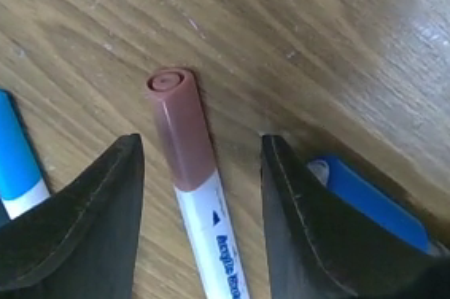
the cap located at (180, 120) major axis length - 0.03 m
width of the cap located at (180, 120) - 0.01 m
